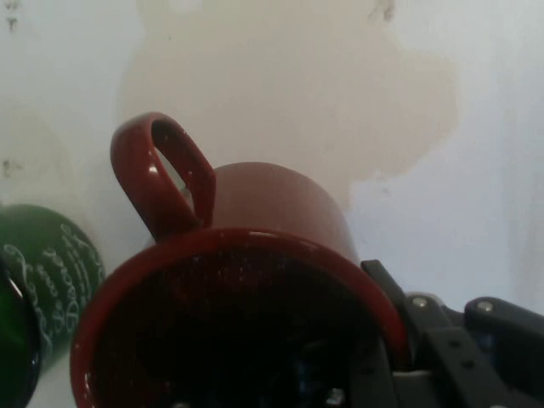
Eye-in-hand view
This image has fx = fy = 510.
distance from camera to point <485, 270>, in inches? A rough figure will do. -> Its depth is about 10 in.
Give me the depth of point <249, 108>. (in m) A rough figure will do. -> I'd say 0.25 m.
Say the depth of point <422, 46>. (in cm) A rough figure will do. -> The camera is 24 cm from point <422, 46>.
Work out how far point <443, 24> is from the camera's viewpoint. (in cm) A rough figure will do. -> Point <443, 24> sits about 24 cm away.
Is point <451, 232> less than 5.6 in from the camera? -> no
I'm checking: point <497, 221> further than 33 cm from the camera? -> no
